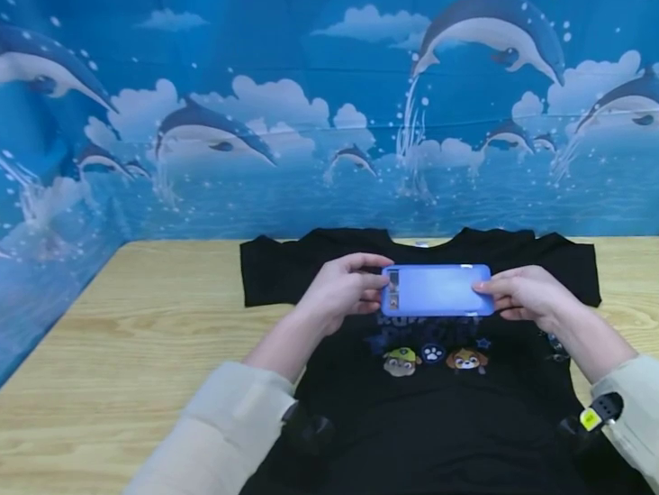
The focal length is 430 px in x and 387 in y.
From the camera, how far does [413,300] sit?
456mm

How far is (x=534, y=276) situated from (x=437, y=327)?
16.8 centimetres

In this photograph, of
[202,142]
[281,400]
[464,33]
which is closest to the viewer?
[281,400]

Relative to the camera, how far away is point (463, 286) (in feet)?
1.49

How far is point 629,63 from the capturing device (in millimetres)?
481

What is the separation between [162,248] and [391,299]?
1.460 feet

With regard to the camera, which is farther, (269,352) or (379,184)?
(379,184)

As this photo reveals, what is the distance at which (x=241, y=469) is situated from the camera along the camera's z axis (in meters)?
0.33

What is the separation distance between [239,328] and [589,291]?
0.49 meters

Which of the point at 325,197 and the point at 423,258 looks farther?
the point at 325,197

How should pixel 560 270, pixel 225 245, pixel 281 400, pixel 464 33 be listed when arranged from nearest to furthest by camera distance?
1. pixel 281 400
2. pixel 464 33
3. pixel 560 270
4. pixel 225 245

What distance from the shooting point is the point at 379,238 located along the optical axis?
70.3 centimetres

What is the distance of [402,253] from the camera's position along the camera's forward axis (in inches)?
25.45

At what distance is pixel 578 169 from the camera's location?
1.922 ft

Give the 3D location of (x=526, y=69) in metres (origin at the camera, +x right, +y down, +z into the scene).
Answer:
(0.252, -0.255, 0.521)

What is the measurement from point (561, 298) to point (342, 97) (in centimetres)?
40.0

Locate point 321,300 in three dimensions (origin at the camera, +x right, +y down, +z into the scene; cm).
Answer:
(-0.6, 5.5, 41.4)

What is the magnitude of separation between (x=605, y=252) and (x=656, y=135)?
0.681ft

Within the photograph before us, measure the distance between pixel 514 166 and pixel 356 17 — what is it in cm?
30.2

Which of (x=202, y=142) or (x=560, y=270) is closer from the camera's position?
(x=560, y=270)

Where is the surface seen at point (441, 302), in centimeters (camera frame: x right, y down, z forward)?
(12.0, 6.6, 44.6)

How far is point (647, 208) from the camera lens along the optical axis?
0.61 meters

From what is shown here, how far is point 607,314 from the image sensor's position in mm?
517
